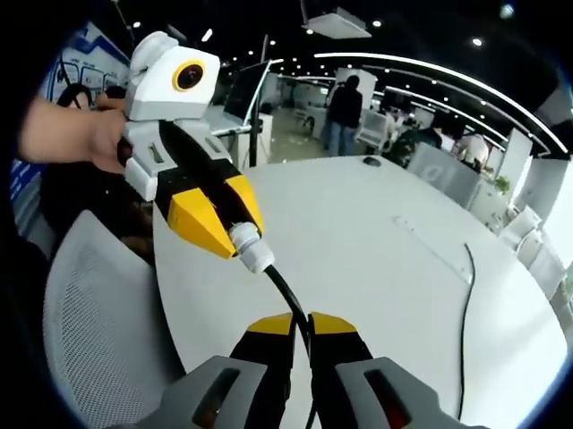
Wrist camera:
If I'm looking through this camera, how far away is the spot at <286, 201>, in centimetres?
49.4 cm, roughly.
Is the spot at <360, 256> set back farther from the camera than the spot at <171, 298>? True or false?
True
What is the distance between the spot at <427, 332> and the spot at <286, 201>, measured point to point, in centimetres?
Just about 44.4 cm.
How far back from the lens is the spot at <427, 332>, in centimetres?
Around 23.0 cm.
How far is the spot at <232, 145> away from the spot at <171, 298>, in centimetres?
Around 208.0 cm, point to point.
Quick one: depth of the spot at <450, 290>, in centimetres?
The spot at <450, 290> sits about 30.3 cm away.
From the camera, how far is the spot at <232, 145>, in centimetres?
197.6 cm or so.
